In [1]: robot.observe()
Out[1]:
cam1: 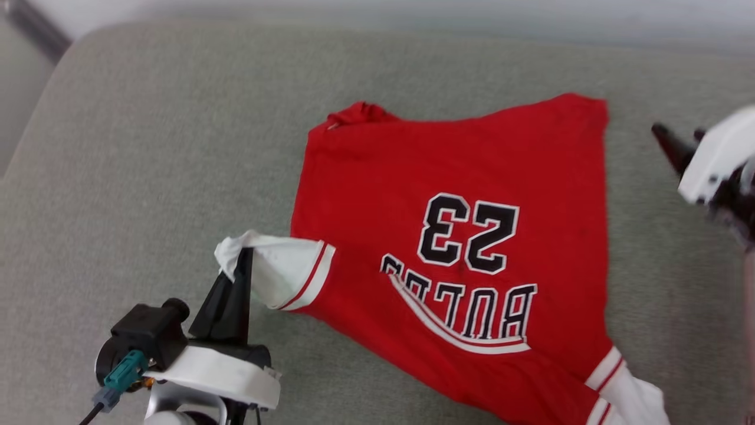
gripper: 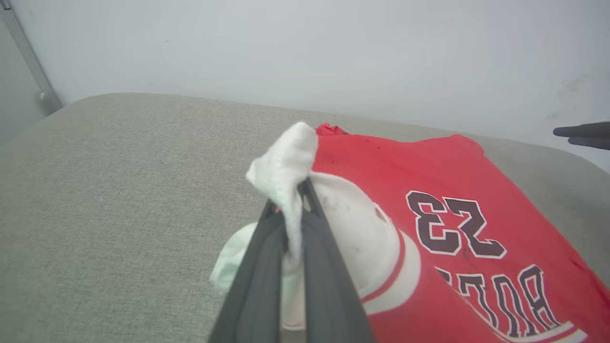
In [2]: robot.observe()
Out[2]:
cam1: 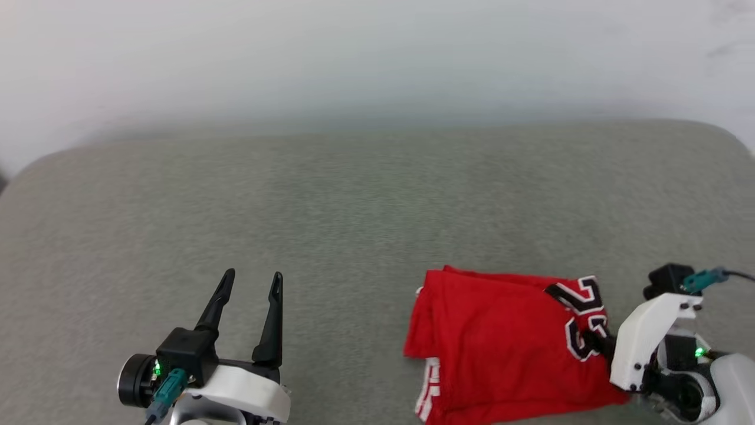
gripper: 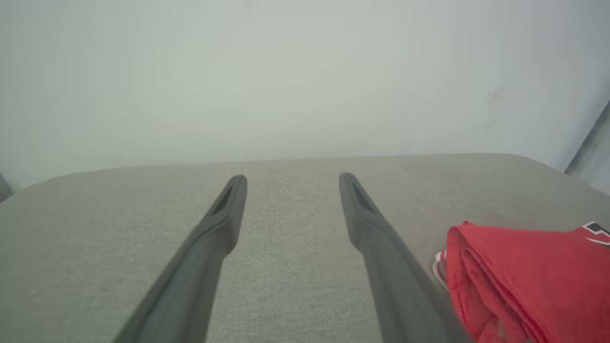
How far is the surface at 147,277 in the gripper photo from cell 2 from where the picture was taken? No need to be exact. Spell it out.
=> Twenty-two centimetres.
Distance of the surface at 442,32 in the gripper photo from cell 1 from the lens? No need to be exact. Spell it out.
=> Fifty-two centimetres.
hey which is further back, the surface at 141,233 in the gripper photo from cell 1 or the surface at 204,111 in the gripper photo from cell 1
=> The surface at 204,111 in the gripper photo from cell 1.
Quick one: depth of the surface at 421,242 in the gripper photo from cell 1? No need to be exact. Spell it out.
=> Twenty-four centimetres.
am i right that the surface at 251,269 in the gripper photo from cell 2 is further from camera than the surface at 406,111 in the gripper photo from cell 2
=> No.
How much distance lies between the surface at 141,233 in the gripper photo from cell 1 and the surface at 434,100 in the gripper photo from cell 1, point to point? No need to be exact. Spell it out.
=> Sixty-nine centimetres.
